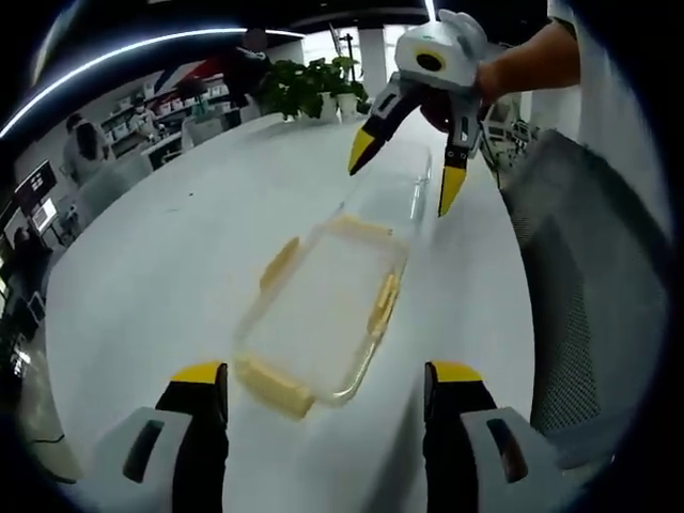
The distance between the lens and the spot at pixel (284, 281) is 0.216 m.
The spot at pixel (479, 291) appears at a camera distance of 0.188 m.
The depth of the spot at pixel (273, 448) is 0.110 m.
